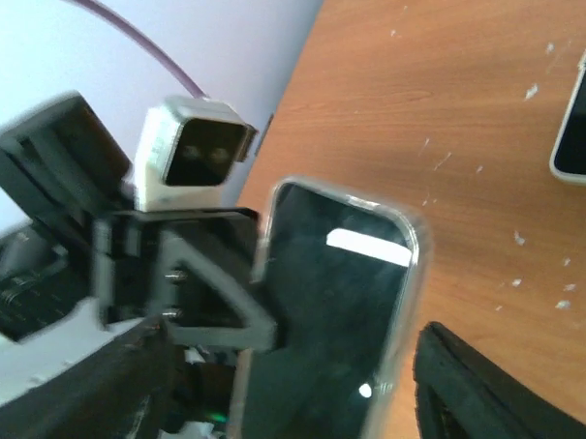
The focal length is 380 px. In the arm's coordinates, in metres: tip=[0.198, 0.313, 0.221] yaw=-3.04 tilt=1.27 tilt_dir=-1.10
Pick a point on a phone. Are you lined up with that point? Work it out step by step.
Phone: at (344, 255)
Going straight down, the gripper lands at: (407, 360)
Offset right in the picture ≈ -0.009 m
Offset up in the picture ≈ 0.036 m
Picture right, in the arm's axes = (cos(yaw), sin(yaw)) = (cos(-3.04), sin(-3.04)) = (-0.995, -0.101)
Picture up, in the arm's axes = (-sin(yaw), cos(yaw)) = (0.101, -0.995)
Move = offset right × picture right + offset up × picture up = -0.009 × (-0.995, -0.101) + 0.036 × (0.101, -0.995) = (0.013, -0.035) m
Target = tip + move = (0.198, 0.313) + (0.013, -0.035) = (0.211, 0.278) m
Distance to move = √(0.013² + (-0.035)²) = 0.037 m
Lined up (within 0.02 m)? 0.037 ≥ 0.02, so no
